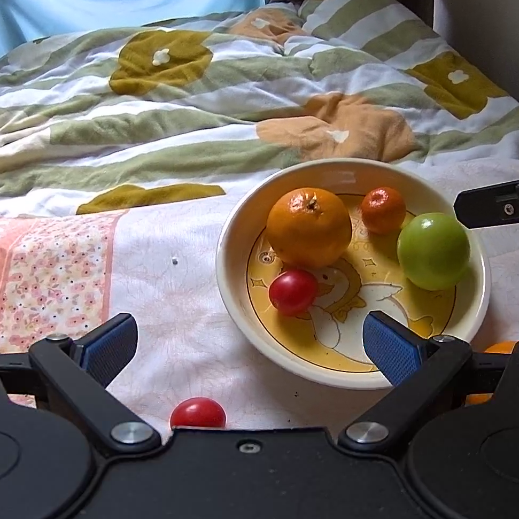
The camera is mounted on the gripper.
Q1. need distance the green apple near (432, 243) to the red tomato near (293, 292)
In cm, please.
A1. Roughly 10.2 centimeters

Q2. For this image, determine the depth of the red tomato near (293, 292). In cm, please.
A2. Roughly 26.5 centimeters

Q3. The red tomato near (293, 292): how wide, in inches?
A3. Roughly 1.3 inches

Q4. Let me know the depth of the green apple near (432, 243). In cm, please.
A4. Roughly 25.2 centimeters

